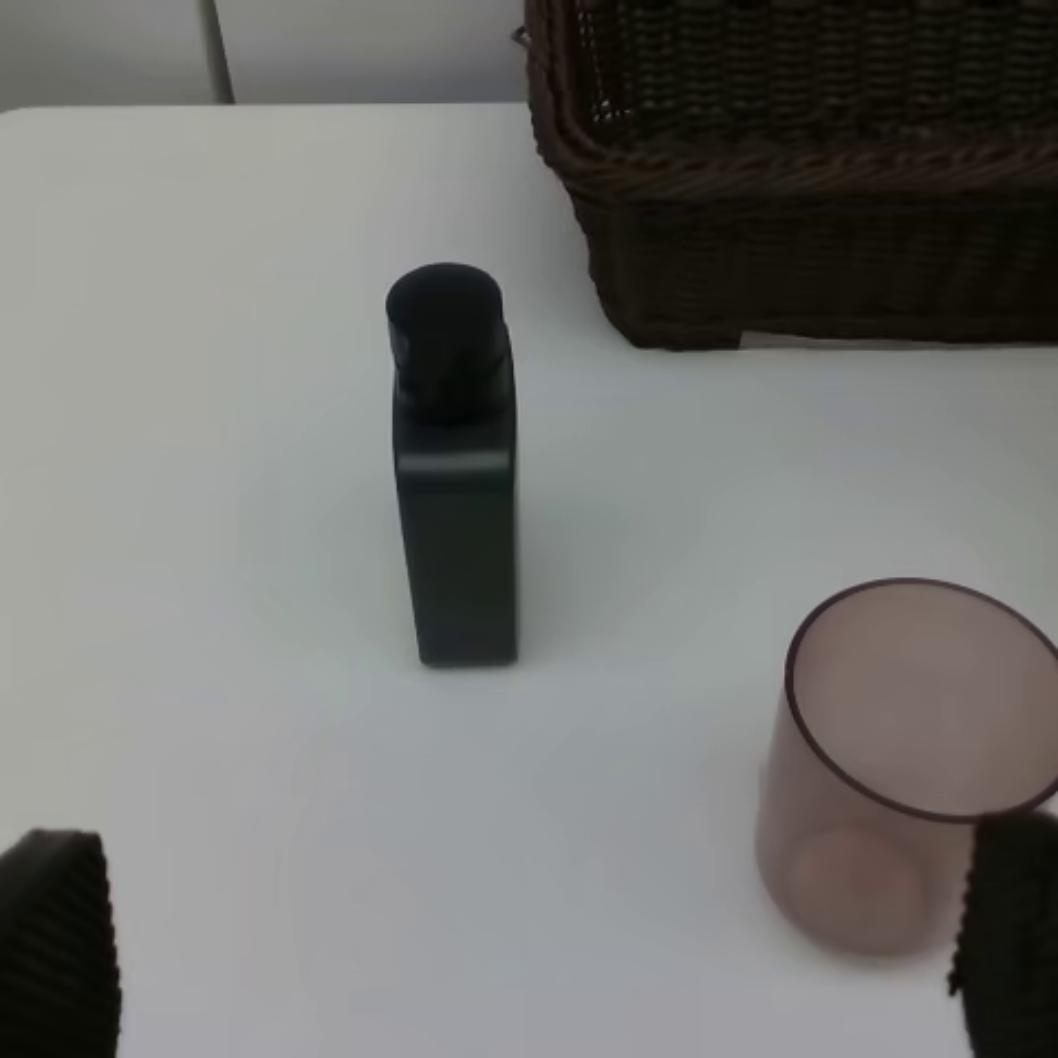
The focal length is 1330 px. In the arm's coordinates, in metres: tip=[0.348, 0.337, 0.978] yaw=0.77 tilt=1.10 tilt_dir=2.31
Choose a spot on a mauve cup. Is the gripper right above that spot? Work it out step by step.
Mauve cup: pixel (920, 761)
Where the gripper would land: below the image
Offset right in the image ≈ 0.122 m
Offset up in the image ≈ 0.130 m
Image right, in the arm's axes = (cos(yaw), sin(yaw)) = (cos(0.77), sin(0.77)) = (0.718, 0.696)
Image up, in the arm's axes = (-sin(yaw), cos(yaw)) = (-0.696, 0.718)
Move = offset right × image right + offset up × image up = 0.122 × (0.718, 0.696) + 0.130 × (-0.696, 0.718) = (-0.003, 0.178) m
Target = tip + move = (0.348, 0.337) + (-0.003, 0.178) = (0.345, 0.515) m
Length of the move = √((-0.003)² + 0.178²) = 0.178 m
Lined up (within 0.02 m)? 0.178 ≥ 0.02, so no
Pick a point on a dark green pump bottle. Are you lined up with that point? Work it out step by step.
Dark green pump bottle: pixel (450, 477)
Where the gripper would land: below the image
Offset right in the image ≈ -0.006 m
Offset up in the image ≈ 0.183 m
Image right, in the arm's axes = (cos(yaw), sin(yaw)) = (cos(0.77), sin(0.77)) = (0.718, 0.696)
Image up, in the arm's axes = (-sin(yaw), cos(yaw)) = (-0.696, 0.718)
Move = offset right × image right + offset up × image up = -0.006 × (0.718, 0.696) + 0.183 × (-0.696, 0.718) = (-0.132, 0.127) m
Target = tip + move = (0.348, 0.337) + (-0.132, 0.127) = (0.216, 0.464) m
Length of the move = √((-0.132)² + 0.127²) = 0.183 m
Lined up (within 0.02 m)? 0.183 ≥ 0.02, so no
